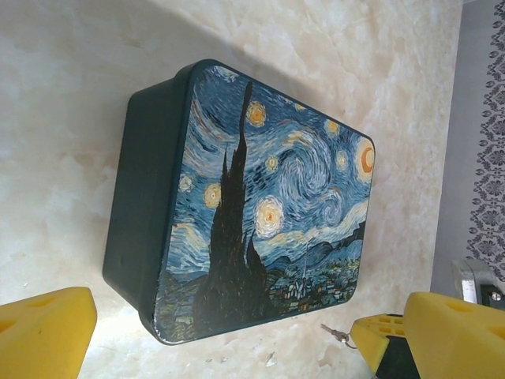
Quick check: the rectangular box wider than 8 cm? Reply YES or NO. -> YES
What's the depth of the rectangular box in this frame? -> 16.8 cm
